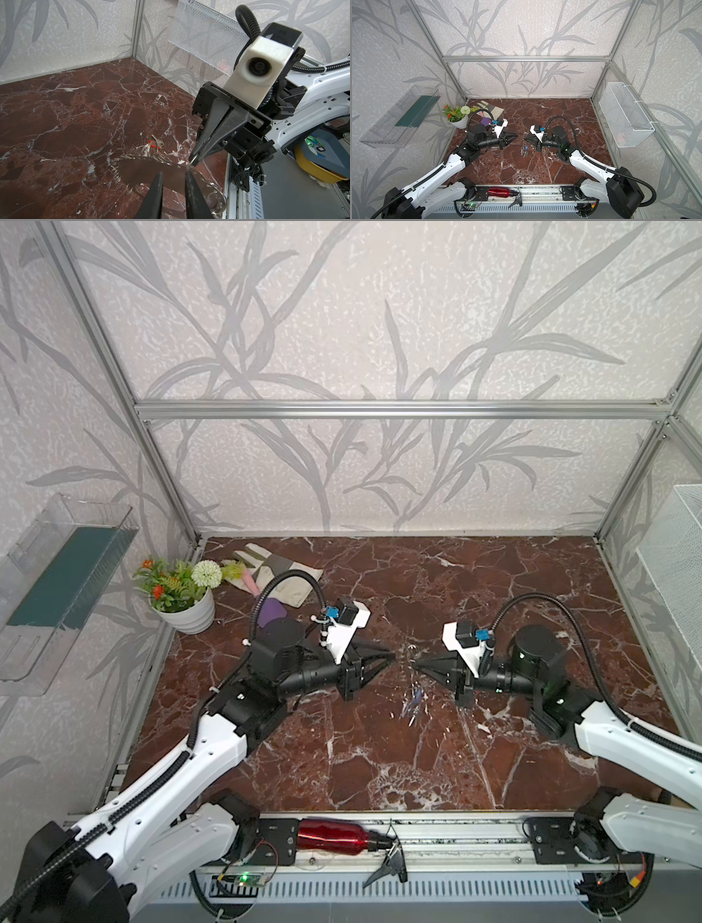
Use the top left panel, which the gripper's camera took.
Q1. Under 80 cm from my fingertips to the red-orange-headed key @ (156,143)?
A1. yep

